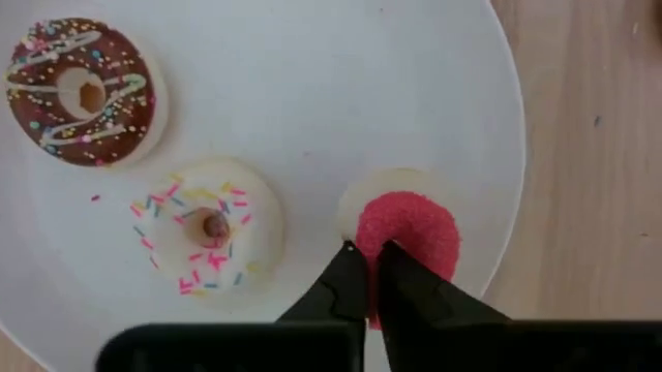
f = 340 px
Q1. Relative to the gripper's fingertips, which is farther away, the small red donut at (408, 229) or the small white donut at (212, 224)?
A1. small white donut

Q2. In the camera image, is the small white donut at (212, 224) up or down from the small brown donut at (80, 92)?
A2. down

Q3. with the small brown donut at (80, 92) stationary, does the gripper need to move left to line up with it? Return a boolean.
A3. True

